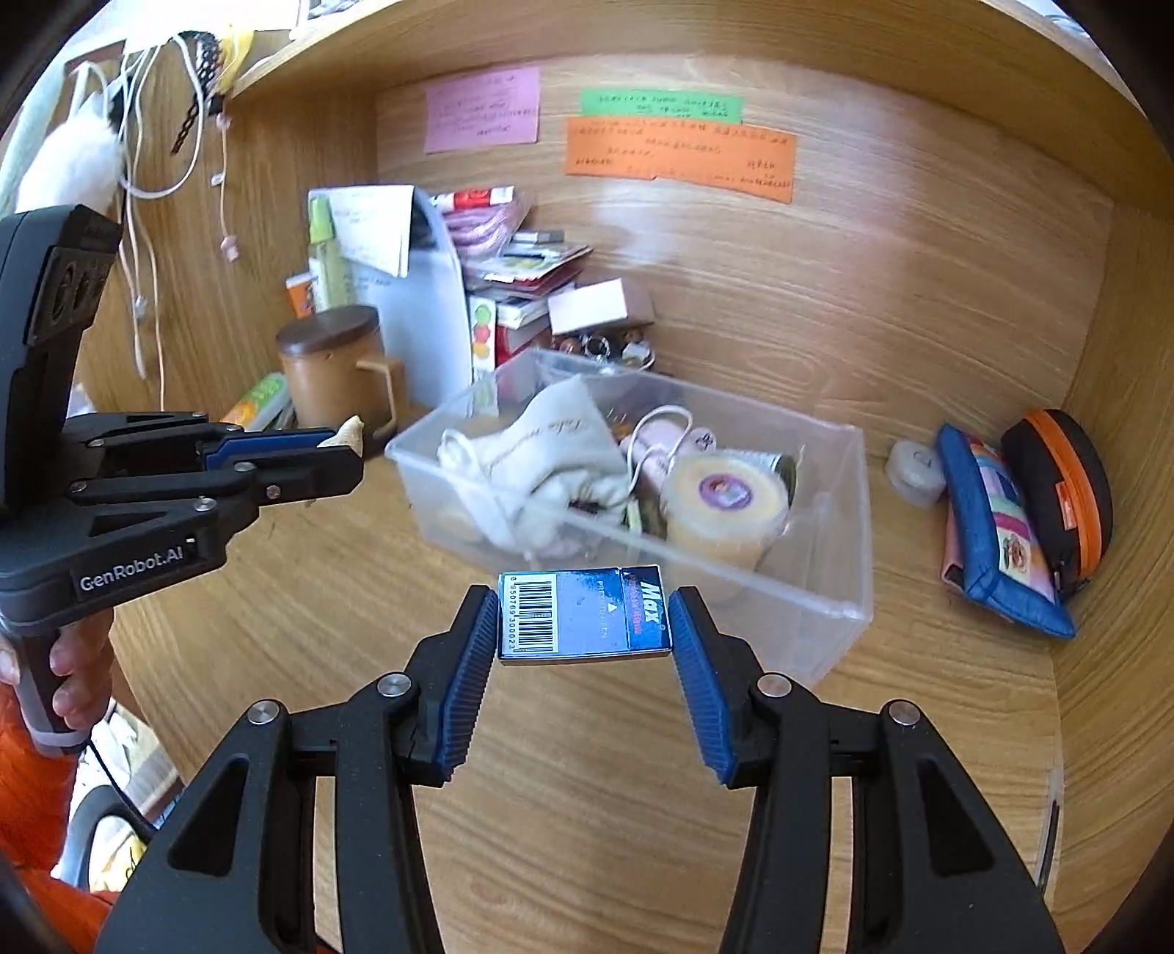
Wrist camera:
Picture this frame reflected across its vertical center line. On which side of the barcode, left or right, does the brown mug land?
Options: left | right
right
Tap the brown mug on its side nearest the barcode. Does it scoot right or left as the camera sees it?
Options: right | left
left
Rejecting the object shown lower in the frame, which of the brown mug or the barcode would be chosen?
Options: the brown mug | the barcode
the brown mug
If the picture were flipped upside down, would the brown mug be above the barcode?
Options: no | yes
no
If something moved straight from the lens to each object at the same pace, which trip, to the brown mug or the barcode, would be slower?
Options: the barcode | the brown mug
the brown mug
